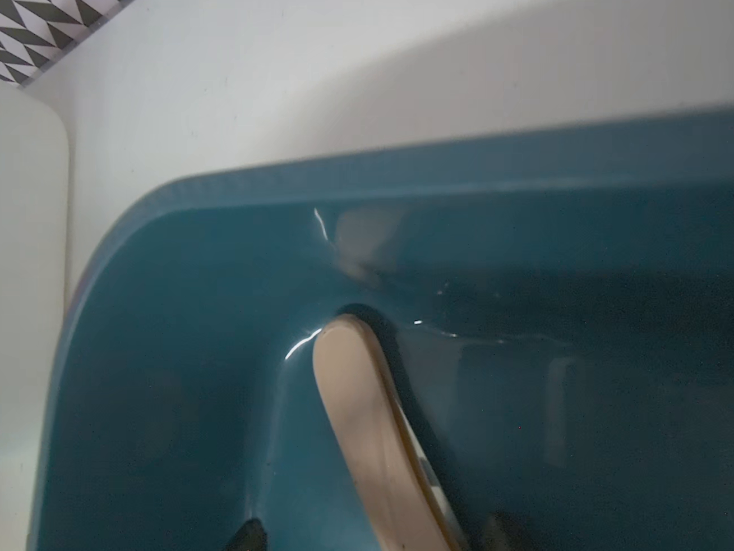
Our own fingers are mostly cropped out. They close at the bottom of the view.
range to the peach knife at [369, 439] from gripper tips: 22 mm
